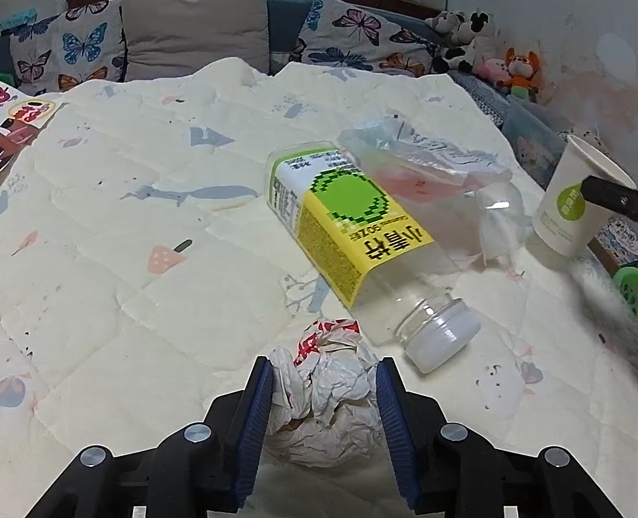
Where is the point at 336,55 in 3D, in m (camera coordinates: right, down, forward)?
(0.069, -0.838, 1.290)

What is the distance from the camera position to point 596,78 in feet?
2.759

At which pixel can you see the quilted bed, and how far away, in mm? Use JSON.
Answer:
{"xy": [104, 244], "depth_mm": 208}

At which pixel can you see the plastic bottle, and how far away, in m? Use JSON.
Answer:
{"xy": [358, 238], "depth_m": 0.180}

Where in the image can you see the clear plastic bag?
[427,169]

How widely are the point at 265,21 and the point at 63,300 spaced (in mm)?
1438

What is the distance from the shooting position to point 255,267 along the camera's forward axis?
0.702 ft

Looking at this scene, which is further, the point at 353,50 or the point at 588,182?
the point at 353,50

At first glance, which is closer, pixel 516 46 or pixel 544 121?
pixel 544 121

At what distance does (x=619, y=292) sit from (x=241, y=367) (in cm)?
35.9

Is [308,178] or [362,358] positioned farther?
[308,178]

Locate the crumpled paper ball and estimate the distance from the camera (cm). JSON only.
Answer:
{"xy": [329, 393], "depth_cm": 10.7}

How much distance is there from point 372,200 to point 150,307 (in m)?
0.140

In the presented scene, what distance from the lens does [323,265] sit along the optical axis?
0.208 metres

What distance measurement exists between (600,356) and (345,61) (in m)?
1.409

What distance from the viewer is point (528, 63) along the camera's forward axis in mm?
1107

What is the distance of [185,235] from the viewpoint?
223mm

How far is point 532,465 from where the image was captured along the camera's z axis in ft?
0.201

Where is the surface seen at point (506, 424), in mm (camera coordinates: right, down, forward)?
(105, 91, 163)

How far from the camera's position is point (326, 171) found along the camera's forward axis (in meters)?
0.214

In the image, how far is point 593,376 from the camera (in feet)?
0.634
